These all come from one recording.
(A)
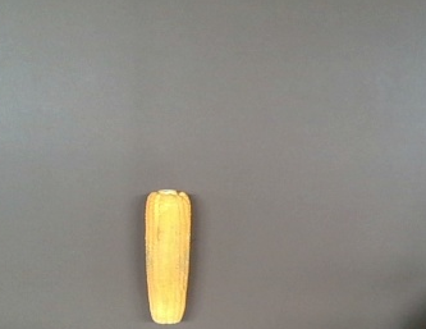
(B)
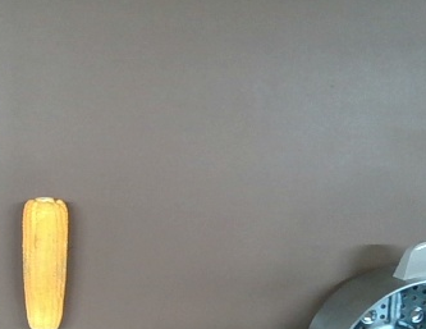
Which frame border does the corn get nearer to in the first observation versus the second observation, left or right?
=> right
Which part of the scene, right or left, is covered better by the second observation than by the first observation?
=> right
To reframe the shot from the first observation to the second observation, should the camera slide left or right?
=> right
